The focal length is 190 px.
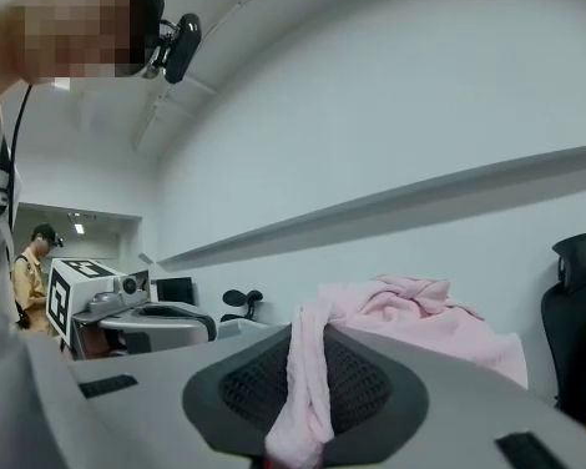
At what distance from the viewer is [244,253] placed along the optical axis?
4.647 feet

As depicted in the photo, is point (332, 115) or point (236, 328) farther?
point (332, 115)

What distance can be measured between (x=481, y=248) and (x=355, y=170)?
0.63 meters

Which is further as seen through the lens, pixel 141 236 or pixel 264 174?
pixel 141 236

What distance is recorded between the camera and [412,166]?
0.62m

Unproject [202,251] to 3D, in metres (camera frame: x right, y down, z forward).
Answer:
(-0.903, 0.165, 1.807)

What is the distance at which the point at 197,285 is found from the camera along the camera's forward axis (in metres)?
1.88

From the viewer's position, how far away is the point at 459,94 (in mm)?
483

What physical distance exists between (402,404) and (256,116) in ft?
4.92

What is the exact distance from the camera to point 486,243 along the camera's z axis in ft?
1.74

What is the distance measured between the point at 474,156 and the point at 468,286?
1.685 feet

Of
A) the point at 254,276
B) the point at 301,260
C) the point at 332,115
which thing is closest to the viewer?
the point at 332,115

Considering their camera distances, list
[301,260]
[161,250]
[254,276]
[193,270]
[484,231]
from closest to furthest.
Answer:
[484,231] < [301,260] < [254,276] < [193,270] < [161,250]

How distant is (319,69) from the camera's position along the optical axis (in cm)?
91.4

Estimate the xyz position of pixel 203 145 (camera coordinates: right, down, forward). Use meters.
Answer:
(-0.871, -0.854, 1.663)

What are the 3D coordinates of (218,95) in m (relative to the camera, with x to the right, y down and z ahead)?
(-0.785, -1.410, 1.634)

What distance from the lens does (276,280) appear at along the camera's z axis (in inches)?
47.57

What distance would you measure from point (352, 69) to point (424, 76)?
39.1 cm

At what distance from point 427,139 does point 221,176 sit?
4.448ft

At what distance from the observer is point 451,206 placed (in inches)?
24.83

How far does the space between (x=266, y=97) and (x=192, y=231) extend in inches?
50.13

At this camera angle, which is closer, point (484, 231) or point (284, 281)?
point (484, 231)

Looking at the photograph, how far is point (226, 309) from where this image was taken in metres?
1.55
